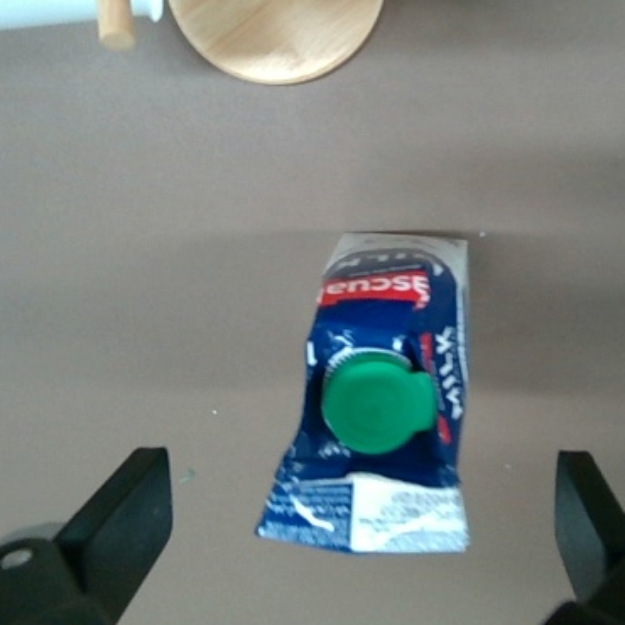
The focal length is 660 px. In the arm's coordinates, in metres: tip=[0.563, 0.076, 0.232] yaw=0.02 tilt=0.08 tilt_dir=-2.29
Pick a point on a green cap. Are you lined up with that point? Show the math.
Green cap: pixel (377, 399)
Where the gripper would land: (379, 418)
Error right in the picture ≈ 0.000 m
Error up in the picture ≈ 0.006 m
Picture right, in the arm's axes = (cos(yaw), sin(yaw)) = (cos(0.02), sin(0.02)) = (1.000, 0.020)
Picture up, in the arm's axes = (-sin(yaw), cos(yaw)) = (-0.020, 1.000)
Move = error right * picture right + error up * picture up = 0.000 * (1.000, 0.020) + 0.006 * (-0.020, 1.000) = (0.000, 0.006) m
Goal = tip + move = (0.563, 0.076) + (0.000, 0.006) = (0.563, 0.082) m
Distance to move = sqrt(0.000^2 + 0.006^2) = 0.006 m
Lined up (within 0.02 m)? 0.006 < 0.02, so yes
